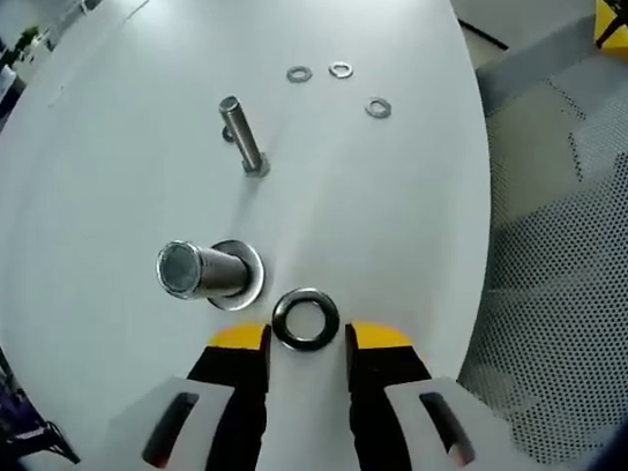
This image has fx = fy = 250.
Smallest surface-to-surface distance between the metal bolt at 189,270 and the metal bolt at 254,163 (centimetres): 5.2 centimeters
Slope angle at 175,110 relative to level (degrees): 0°
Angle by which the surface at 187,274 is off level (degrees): 13°
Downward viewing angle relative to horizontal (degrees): 79°
